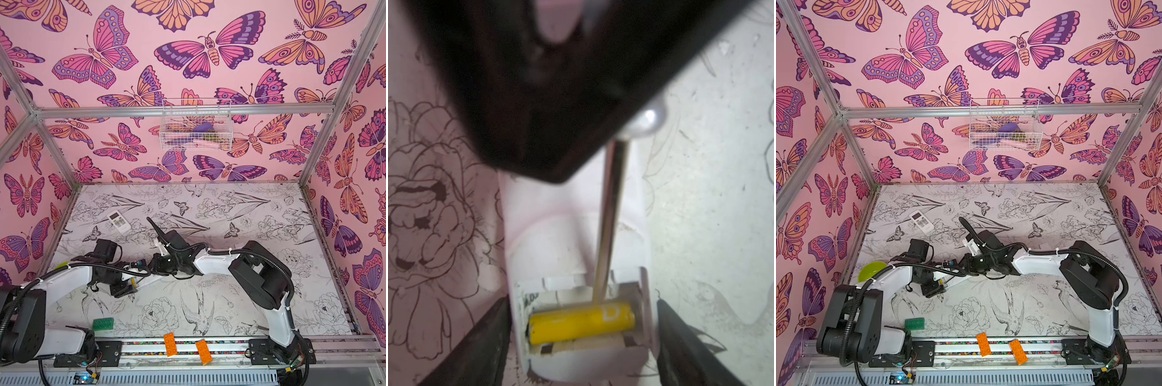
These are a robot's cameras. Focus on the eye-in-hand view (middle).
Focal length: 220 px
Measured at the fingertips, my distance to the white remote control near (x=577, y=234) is 3.8 centimeters.
